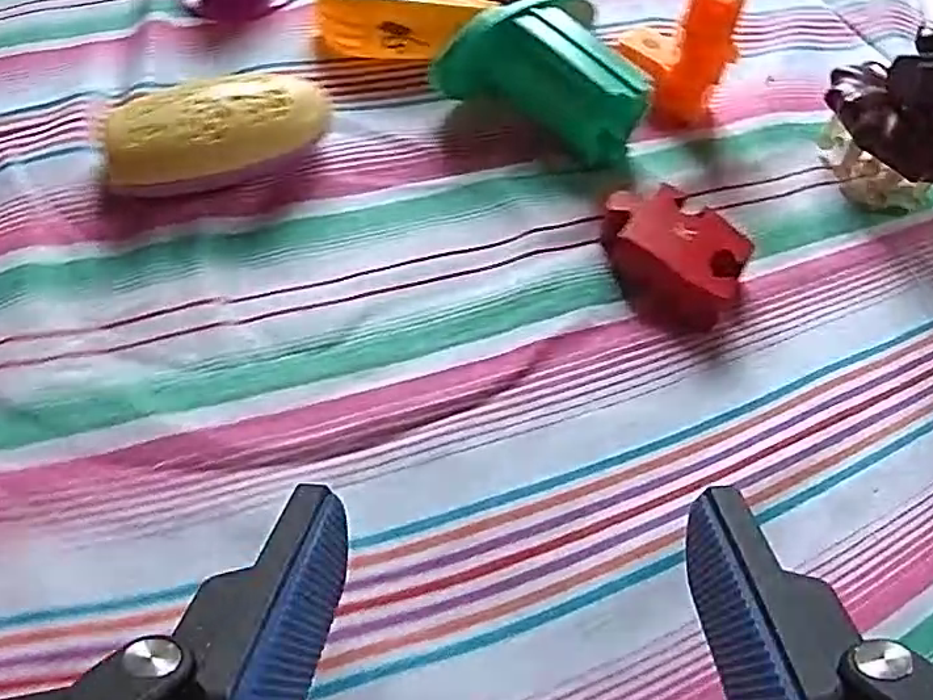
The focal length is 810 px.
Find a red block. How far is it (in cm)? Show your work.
Pixel: (681, 260)
Endpoints: (603, 215), (738, 291)
Apparent size = √((738 − 603)² + (291 − 215)²) = 155 px
Actual size ≈ 4.7 cm
Depth = focal length × actual size / apparent size = 810 × 4.7 / 155 = 24.6 cm
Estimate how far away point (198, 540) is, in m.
0.165
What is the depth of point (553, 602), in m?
0.171
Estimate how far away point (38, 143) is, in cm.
23.1
